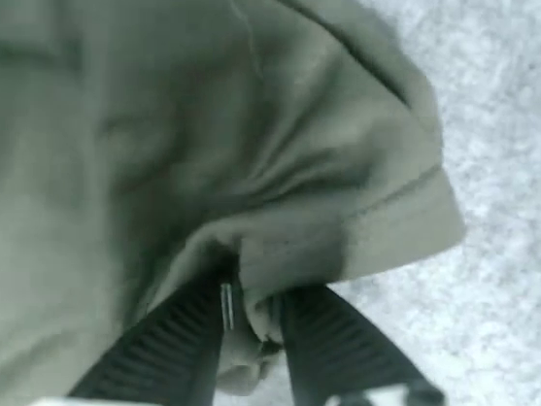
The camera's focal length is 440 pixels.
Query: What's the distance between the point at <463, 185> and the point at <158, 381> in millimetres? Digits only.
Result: 92
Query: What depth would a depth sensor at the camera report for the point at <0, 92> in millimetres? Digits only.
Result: 101
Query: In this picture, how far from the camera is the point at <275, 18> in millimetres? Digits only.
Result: 91
